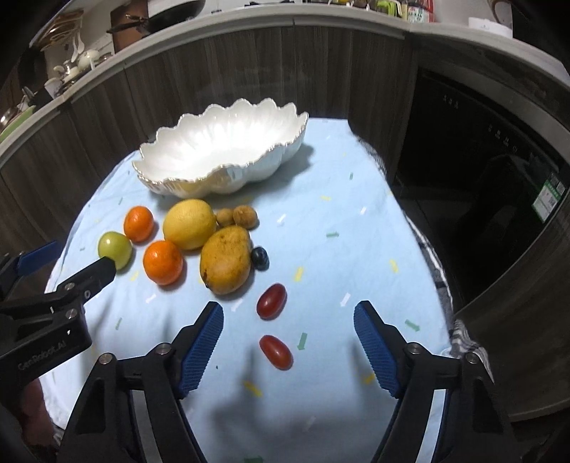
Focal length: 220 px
Let me know the depth of pixel (x=319, y=224).
9.4 inches
What's the camera's distance to pixel (x=417, y=309)?
6.6 inches
Between pixel (x=400, y=369) and pixel (x=371, y=292), how far is it?
5.1 inches
Compute the depth of pixel (x=400, y=369) in camera coordinates.
2.4 inches
